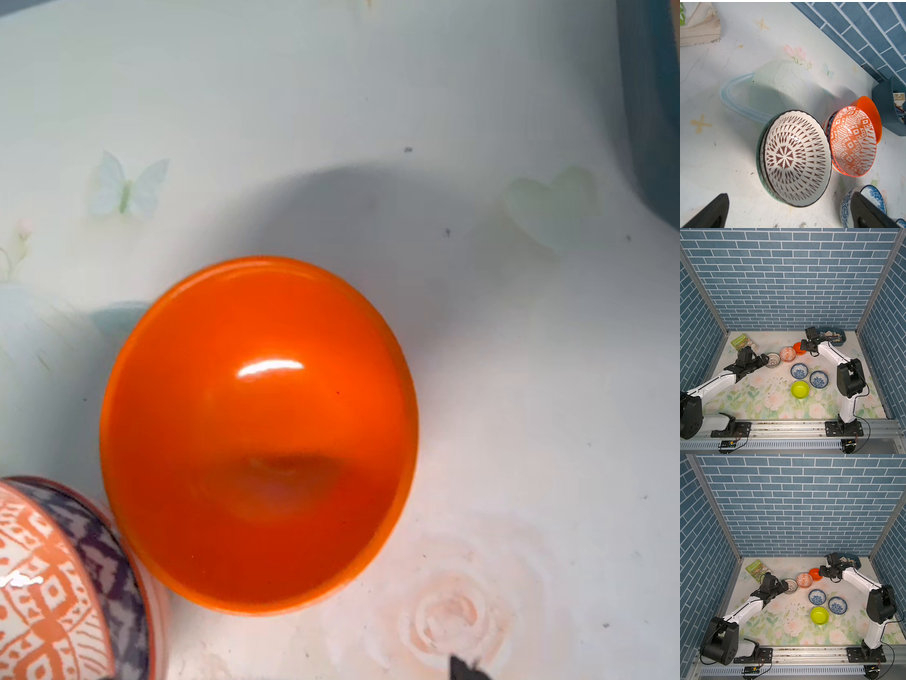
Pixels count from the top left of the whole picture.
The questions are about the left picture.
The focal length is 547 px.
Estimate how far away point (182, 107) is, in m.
0.28
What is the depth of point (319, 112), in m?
0.25
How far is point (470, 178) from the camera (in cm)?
23.0
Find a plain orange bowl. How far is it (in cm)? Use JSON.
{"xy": [260, 431], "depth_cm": 23.1}
